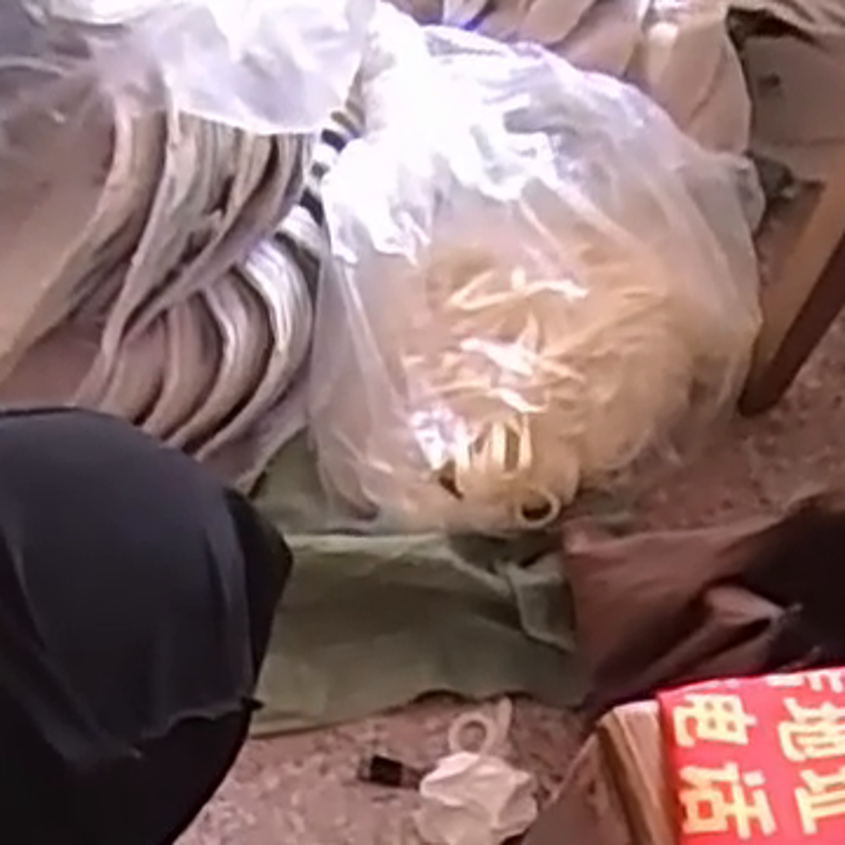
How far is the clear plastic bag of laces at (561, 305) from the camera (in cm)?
99.1
